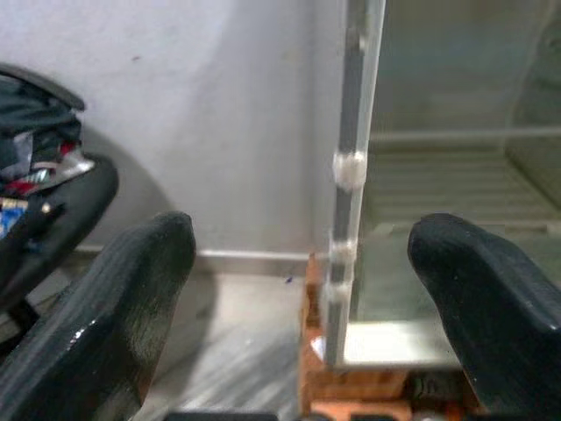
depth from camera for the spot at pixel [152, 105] Roughly 84.6 cm from the viewpoint.
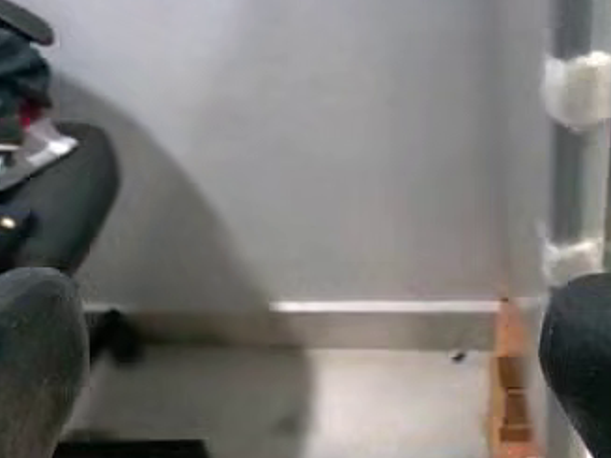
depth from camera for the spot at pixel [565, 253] Roughly 49.6 cm from the viewpoint.
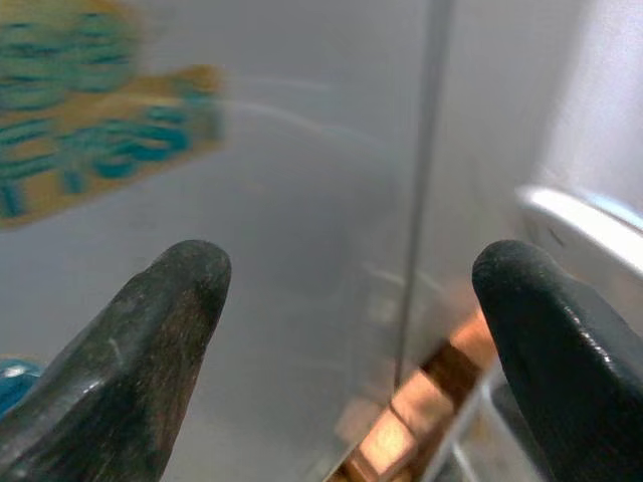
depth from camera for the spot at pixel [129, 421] Roughly 6.0 cm from the viewpoint.
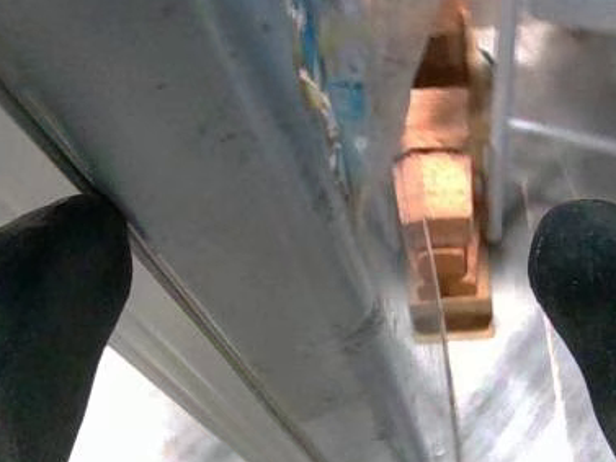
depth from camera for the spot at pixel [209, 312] Roughly 11.4 cm from the viewpoint.
